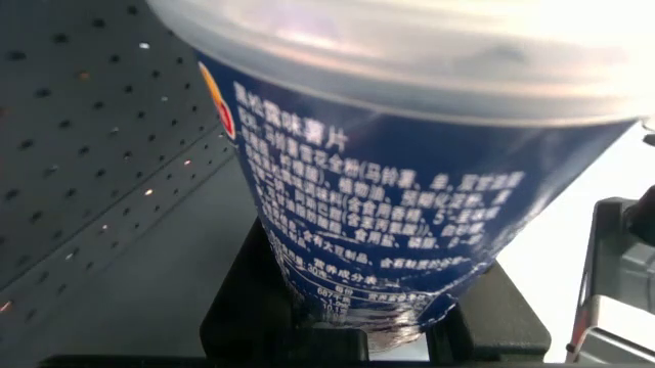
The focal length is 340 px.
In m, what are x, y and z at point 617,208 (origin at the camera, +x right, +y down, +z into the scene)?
(0.464, 0.034, 0.530)

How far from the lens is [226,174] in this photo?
387 mm

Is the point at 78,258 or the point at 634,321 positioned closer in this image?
the point at 78,258

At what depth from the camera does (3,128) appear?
0.633 ft

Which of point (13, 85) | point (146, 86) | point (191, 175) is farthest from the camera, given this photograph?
point (191, 175)

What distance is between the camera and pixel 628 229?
49.7 cm

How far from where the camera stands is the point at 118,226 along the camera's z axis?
0.983 ft

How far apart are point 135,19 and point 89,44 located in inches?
1.44

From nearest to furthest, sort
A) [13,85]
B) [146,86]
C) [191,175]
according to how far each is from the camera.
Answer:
[13,85] < [146,86] < [191,175]

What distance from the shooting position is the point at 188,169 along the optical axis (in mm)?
350

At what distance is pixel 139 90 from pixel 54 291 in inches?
7.05

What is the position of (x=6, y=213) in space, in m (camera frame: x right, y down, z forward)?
(-0.209, 0.017, 0.214)

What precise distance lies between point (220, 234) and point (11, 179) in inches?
6.48

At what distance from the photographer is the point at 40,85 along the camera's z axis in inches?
7.85

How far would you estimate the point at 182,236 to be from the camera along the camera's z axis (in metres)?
0.331

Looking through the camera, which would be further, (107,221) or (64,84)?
(107,221)

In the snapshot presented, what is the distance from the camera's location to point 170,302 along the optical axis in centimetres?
28.9

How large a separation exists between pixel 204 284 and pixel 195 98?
0.174 m

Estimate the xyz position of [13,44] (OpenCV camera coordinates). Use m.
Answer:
(-0.172, -0.078, 0.181)

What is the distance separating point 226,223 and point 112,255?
106 millimetres

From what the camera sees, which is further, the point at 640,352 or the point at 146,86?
the point at 640,352

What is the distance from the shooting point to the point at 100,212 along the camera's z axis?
0.911 feet

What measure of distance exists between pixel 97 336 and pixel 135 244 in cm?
8.7
